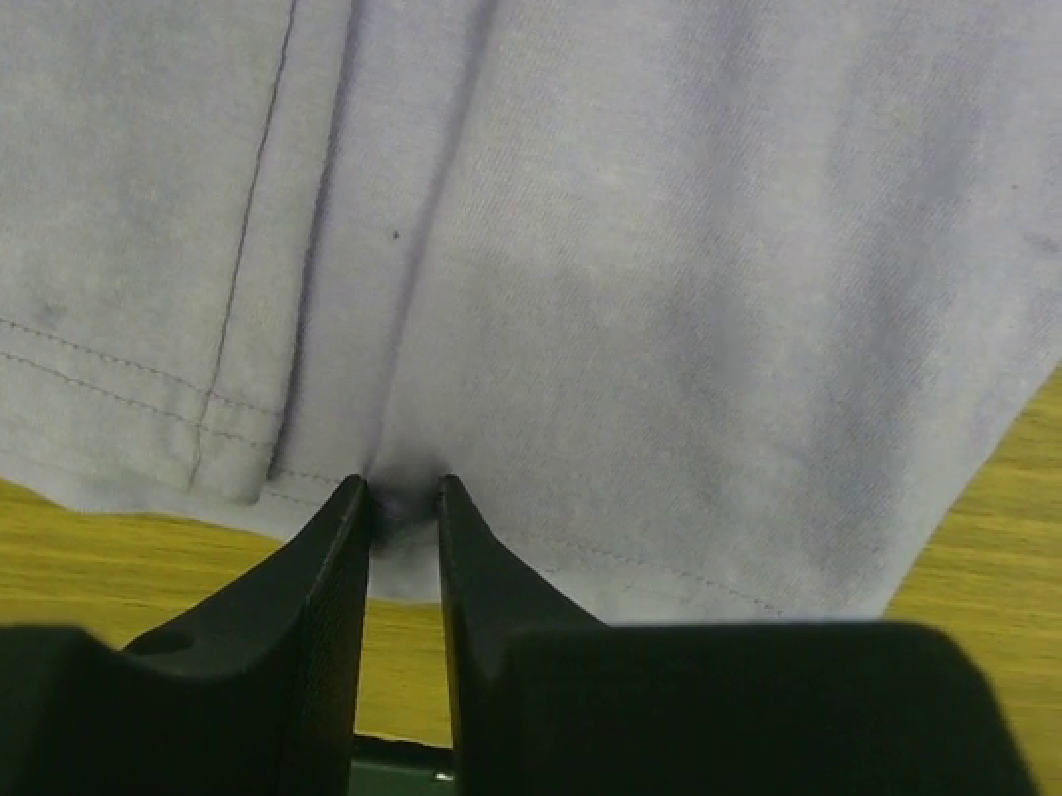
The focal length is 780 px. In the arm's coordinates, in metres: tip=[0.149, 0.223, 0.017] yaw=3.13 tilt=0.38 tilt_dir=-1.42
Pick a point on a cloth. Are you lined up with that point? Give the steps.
Cloth: at (646, 225)
Where the gripper would land: (402, 484)
Gap right in the image ≈ 0.041 m
Gap up in the image ≈ 0.052 m
Image right, in the arm's axes = (cos(yaw), sin(yaw)) = (cos(3.13), sin(3.13)) = (-1.000, 0.012)
Image up, in the arm's axes = (-sin(yaw), cos(yaw)) = (-0.012, -1.000)
Move = gap right * image right + gap up * image up = 0.041 * (-1.000, 0.012) + 0.052 * (-0.012, -1.000) = (-0.042, -0.052) m
Goal = tip + move = (0.149, 0.223) + (-0.042, -0.052) = (0.107, 0.171) m
Distance to move = sqrt((-0.042)^2 + (-0.052)^2) = 0.067 m
Lined up (within 0.02 m)? 0.067 >= 0.02, so no
